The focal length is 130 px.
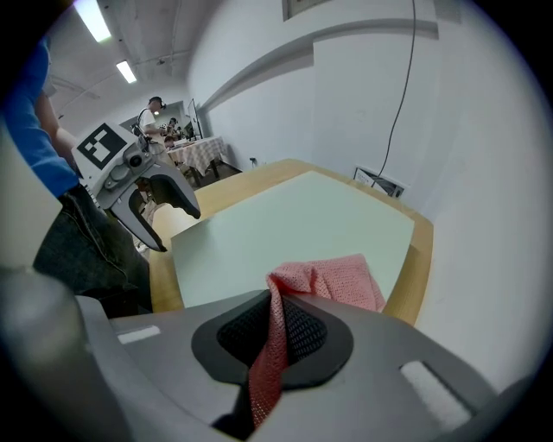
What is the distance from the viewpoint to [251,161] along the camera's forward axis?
5.856 ft

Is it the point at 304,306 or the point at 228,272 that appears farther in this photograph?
the point at 228,272

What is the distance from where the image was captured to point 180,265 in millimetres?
136

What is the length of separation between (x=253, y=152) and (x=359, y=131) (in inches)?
55.48

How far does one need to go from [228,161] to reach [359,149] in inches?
106.87

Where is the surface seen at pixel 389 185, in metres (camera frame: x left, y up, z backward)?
(-0.596, 0.199, -0.549)

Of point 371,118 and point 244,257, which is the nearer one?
point 244,257

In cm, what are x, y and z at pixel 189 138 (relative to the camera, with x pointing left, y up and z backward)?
(265.8, 258.5, -314.9)

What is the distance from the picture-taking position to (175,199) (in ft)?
0.592

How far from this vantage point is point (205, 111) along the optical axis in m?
2.396

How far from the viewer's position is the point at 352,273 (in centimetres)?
11.6

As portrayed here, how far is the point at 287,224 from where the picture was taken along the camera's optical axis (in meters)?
0.178

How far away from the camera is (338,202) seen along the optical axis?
0.207 meters

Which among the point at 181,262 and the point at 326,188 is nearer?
the point at 181,262

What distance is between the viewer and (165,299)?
0.147m

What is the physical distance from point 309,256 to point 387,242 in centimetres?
11.1

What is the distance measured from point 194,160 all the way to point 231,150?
80.3 centimetres

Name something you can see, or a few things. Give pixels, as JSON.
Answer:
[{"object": "pink mesh cloth", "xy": [333, 276]}]
